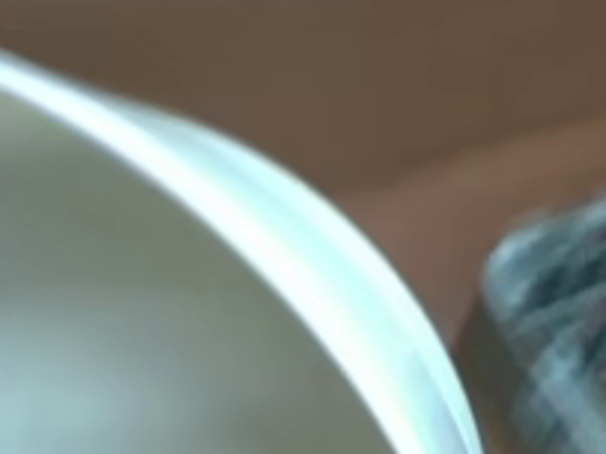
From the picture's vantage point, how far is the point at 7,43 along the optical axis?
0.471m

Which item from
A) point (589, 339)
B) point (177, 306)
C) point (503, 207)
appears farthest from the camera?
point (503, 207)

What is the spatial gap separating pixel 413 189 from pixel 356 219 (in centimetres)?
4.9

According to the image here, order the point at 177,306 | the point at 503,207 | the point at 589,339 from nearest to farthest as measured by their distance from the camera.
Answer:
the point at 177,306 → the point at 589,339 → the point at 503,207

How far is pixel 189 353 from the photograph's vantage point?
0.136 meters

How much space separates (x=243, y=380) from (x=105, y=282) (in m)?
0.022

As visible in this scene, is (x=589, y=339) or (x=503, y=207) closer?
(x=589, y=339)

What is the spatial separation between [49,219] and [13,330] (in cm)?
1.8

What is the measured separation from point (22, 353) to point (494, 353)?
1.427 feet

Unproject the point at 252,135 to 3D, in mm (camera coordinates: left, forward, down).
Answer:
(27, 585, -53)

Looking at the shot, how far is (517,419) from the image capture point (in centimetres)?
54.0

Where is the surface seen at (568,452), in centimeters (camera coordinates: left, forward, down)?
(-14.0, 49.4, 11.9)

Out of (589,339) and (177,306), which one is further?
(589,339)

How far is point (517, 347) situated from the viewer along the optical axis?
0.515 metres

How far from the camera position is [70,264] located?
0.443 ft

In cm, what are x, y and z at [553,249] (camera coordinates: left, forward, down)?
(-14.4, 54.3, 1.3)

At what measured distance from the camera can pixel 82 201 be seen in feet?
0.426

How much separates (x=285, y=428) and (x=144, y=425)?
21mm

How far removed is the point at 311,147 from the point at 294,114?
0.038 m

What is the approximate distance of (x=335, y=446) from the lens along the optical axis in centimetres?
12.6

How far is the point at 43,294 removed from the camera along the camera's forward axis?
13.7cm

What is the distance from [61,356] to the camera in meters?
0.140
